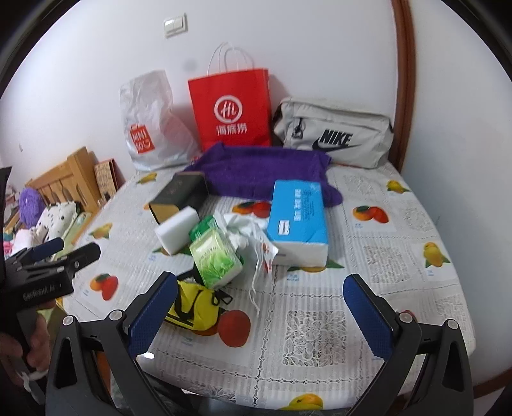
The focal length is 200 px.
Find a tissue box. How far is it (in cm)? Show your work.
Location: (297, 230)
Endpoints: (268, 223), (325, 223)
Apparent span = 325 - 268 = 57 px
Physical span ≈ 8.3 cm
Distance from the camera = focal length · physical span / apparent span = 200 · 8.3 / 57 = 29.1 cm
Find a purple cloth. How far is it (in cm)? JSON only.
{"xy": [248, 172], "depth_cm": 51.4}
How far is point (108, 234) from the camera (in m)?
0.38
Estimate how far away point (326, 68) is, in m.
0.49
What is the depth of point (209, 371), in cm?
17.8
